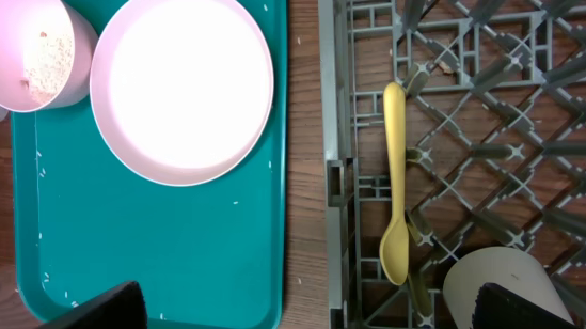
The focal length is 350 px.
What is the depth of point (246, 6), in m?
0.320
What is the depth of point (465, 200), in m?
0.290
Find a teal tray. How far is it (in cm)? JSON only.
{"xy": [113, 229], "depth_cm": 36.6}
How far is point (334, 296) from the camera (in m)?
0.218
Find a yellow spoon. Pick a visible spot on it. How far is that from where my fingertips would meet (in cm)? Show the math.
Where the fingertips would meet: at (307, 300), depth ≈ 9.5 cm
Yellow spoon: at (395, 237), depth ≈ 26.9 cm
Ahead = object depth - fingertip depth = 26.9 - 9.5 = 17.4 cm
Right of the fingertips ≈ 6.8 cm
Down from the fingertips ≈ 1.5 cm
Total distance = sqrt(ahead^2 + right^2 + down^2) = sqrt(17.4^2 + 6.8^2 + 1.5^2) = 18.7 cm
